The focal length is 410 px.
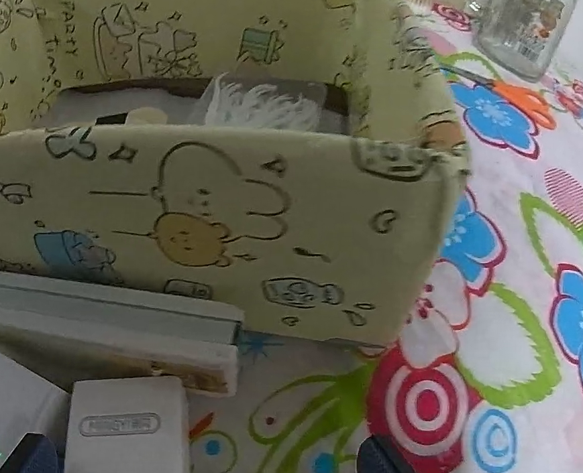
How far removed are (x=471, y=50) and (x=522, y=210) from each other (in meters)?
0.209

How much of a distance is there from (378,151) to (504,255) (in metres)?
0.157

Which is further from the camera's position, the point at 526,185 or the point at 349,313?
the point at 526,185

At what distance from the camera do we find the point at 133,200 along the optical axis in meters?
0.091

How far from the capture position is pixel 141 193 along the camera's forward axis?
8.9cm

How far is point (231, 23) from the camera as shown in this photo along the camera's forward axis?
7.68 inches

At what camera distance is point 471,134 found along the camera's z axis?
0.259m

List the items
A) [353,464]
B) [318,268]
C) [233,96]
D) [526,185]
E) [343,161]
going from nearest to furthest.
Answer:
[343,161], [318,268], [353,464], [233,96], [526,185]

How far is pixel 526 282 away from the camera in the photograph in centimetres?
19.5

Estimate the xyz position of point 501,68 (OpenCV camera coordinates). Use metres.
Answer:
(0.207, -0.171, 0.340)

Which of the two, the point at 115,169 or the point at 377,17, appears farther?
the point at 377,17

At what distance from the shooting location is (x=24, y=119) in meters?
0.185

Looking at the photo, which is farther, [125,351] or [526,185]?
[526,185]

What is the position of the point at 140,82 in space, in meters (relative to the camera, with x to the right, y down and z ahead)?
(-0.084, -0.097, 0.225)

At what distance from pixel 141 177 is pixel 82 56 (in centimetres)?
17.5

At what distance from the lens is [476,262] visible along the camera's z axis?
0.196 metres

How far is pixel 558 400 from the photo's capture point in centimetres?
15.9

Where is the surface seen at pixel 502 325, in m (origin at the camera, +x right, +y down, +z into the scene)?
(0.103, 0.036, 0.177)

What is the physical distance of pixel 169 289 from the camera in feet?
0.418

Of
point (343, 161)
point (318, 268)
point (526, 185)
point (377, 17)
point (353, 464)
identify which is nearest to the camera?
point (343, 161)

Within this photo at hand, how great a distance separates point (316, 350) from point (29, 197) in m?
0.118

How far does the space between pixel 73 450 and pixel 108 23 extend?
0.674ft

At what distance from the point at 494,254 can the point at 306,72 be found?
0.137 meters
